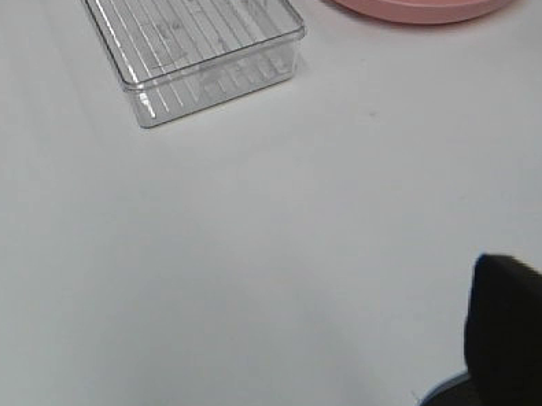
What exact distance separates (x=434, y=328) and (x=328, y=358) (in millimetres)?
61

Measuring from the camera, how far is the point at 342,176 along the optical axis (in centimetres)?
44.4

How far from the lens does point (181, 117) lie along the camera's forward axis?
0.472m

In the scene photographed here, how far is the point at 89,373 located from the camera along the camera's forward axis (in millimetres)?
369

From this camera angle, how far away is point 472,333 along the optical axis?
12.5cm

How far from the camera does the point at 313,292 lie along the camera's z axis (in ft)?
1.304

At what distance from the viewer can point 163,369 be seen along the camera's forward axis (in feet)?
1.217

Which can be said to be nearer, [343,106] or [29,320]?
[29,320]

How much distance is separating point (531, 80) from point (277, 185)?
20.5cm

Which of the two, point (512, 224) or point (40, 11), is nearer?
point (512, 224)

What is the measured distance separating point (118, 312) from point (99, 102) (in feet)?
0.549

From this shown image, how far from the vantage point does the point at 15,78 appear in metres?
0.494

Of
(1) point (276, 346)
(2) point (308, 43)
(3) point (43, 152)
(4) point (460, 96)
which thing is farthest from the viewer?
(2) point (308, 43)

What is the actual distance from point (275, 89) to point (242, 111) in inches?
1.26

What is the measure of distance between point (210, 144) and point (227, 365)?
15.3 cm

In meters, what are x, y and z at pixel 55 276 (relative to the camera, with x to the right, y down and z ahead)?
(-0.127, 0.043, 0.401)

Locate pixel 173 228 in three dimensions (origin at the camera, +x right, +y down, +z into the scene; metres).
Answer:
(-0.060, 0.016, 0.421)

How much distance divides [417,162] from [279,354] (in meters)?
0.160

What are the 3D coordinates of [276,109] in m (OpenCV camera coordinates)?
(0.004, -0.067, 0.478)

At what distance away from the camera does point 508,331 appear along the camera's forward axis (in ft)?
0.368

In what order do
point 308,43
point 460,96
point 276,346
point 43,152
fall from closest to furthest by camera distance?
point 276,346 → point 43,152 → point 460,96 → point 308,43

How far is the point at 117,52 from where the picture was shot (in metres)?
0.509

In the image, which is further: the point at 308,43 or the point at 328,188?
the point at 308,43
